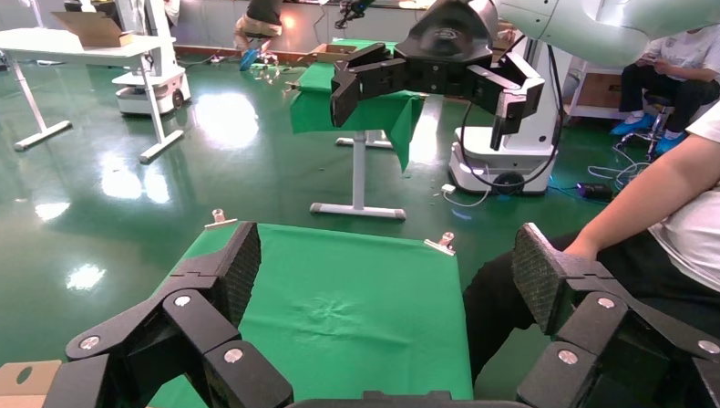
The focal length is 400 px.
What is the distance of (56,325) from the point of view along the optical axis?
1.494m

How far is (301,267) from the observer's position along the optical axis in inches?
33.62

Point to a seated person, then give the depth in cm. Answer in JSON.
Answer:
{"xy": [686, 201], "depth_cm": 63.0}

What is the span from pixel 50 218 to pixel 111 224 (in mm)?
336

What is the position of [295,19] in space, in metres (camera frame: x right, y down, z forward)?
(-0.723, -2.068, 4.501)

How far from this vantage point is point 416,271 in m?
0.867

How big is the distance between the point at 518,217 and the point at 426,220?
0.528 meters

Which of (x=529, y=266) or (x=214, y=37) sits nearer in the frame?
(x=529, y=266)

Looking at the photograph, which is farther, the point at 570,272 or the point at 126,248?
the point at 126,248

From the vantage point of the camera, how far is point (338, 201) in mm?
2312

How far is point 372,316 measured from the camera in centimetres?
75.6

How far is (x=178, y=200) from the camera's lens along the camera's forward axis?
2248mm

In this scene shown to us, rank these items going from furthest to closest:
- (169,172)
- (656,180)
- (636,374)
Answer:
(169,172) → (656,180) → (636,374)

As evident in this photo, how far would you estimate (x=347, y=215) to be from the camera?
216.1 cm

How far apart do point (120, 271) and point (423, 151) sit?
2011 millimetres

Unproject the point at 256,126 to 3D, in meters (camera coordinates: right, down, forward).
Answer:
(-0.826, -0.617, 3.186)

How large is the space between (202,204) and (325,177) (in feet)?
2.478

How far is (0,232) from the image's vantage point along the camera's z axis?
194.0 cm
